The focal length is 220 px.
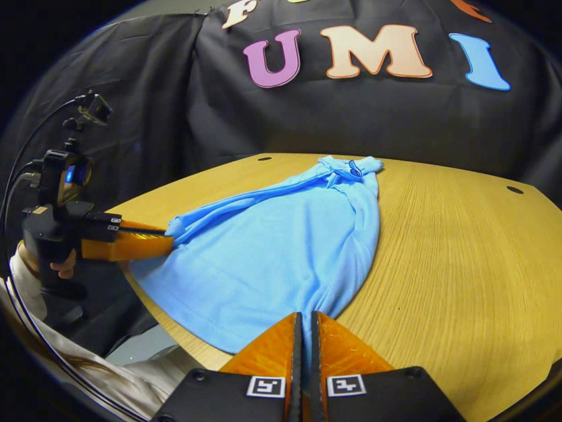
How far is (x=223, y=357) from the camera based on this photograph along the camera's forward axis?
112 millimetres

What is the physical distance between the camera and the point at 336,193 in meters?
0.359

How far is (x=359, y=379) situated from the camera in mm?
52

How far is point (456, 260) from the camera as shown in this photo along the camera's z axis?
16.3 cm

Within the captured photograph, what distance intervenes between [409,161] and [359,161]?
0.212 meters

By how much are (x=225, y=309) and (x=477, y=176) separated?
2.347ft

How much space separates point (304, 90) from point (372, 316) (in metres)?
0.808

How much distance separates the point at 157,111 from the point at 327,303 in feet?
3.612

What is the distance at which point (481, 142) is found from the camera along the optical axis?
1.390ft

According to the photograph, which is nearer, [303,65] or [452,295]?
[452,295]

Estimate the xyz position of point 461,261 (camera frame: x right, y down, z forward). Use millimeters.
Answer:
(185, 56, 160)

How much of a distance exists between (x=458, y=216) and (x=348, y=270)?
0.224 metres

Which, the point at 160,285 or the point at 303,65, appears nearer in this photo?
the point at 160,285

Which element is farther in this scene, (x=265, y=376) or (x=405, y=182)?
(x=405, y=182)

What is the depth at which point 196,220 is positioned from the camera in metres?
0.275

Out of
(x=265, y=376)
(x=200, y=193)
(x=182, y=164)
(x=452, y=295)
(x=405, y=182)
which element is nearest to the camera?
(x=265, y=376)

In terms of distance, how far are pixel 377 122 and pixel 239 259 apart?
66.3cm

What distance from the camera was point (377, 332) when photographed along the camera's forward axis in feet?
0.381

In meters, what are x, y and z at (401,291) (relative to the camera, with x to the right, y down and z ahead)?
(0.099, 0.075, 0.147)

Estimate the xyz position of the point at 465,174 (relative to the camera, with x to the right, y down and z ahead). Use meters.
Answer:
(0.525, -0.136, 0.449)

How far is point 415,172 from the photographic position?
47.9 centimetres

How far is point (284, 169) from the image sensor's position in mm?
590

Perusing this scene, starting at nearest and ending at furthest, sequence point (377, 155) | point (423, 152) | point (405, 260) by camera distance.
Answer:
point (405, 260) < point (423, 152) < point (377, 155)
